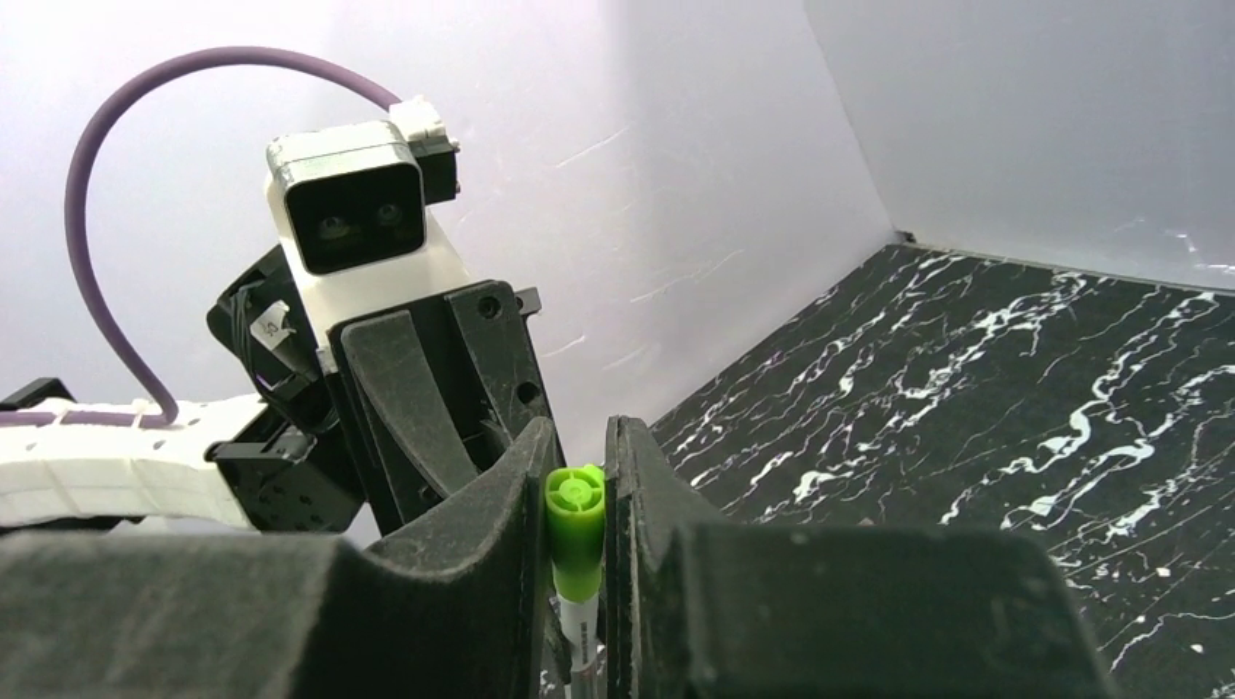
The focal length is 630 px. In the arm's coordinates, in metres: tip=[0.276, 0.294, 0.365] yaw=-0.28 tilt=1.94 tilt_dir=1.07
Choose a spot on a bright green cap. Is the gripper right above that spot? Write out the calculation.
Bright green cap: pixel (577, 484)
Spot straight below the gripper: below the picture
Offset right in the picture ~ 0.004 m
Offset up in the picture ~ -0.031 m (measured parallel to the ground, though from here the point appears above the landing spot)
Picture right, in the arm's axes = (cos(yaw), sin(yaw)) = (cos(-0.28), sin(-0.28)) = (0.961, -0.276)
Picture up, in the arm's axes = (-sin(yaw), cos(yaw)) = (0.276, 0.961)
Move = offset right * picture right + offset up * picture up = 0.004 * (0.961, -0.276) + (-0.031) * (0.276, 0.961) = (-0.005, -0.031) m
Target = tip + move = (0.276, 0.294) + (-0.005, -0.031) = (0.271, 0.263) m
Length of the move = sqrt((-0.005)**2 + (-0.031)**2) = 0.031 m
Lined up (within 0.02 m)? 0.031 >= 0.02, so no
